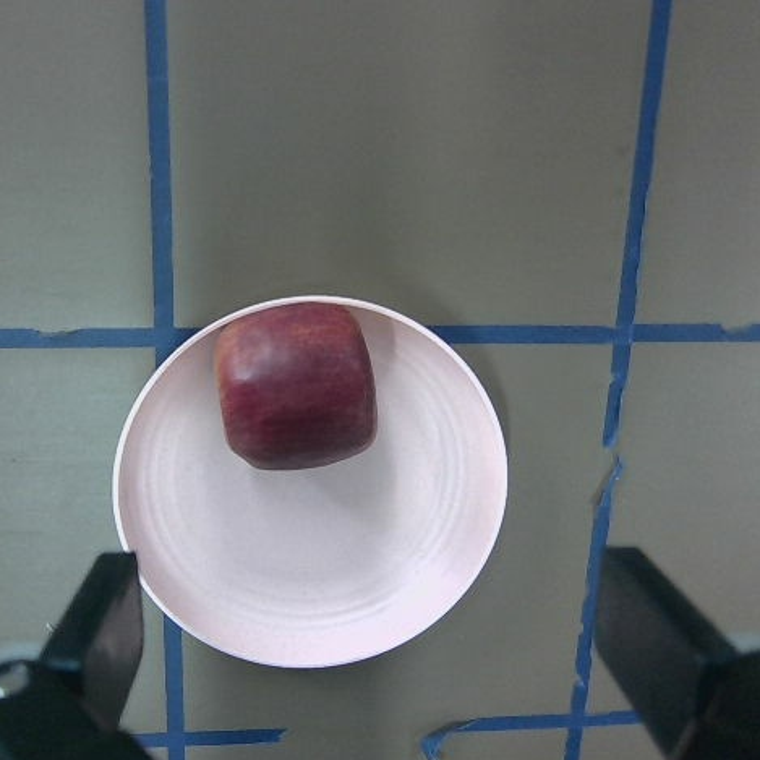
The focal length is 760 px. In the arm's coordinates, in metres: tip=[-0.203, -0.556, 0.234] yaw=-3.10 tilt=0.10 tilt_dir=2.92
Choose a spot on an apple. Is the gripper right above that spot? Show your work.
Apple: at (292, 363)
Where the gripper would land: (311, 391)
Offset right in the image ~ -0.008 m
Offset up in the image ~ 0.011 m
Image right, in the arm's axes = (cos(yaw), sin(yaw)) = (cos(-3.10), sin(-3.10)) = (-0.999, -0.042)
Image up, in the arm's axes = (-sin(yaw), cos(yaw)) = (0.042, -0.999)
Move = offset right * image right + offset up * image up = -0.008 * (-0.999, -0.042) + 0.011 * (0.042, -0.999) = (0.008, -0.011) m
Target = tip + move = (-0.203, -0.556) + (0.008, -0.011) = (-0.195, -0.567) m
Distance to move = sqrt(0.008**2 + (-0.011)**2) = 0.014 m
Lined up (within 0.02 m)? 0.014 < 0.02, so yes
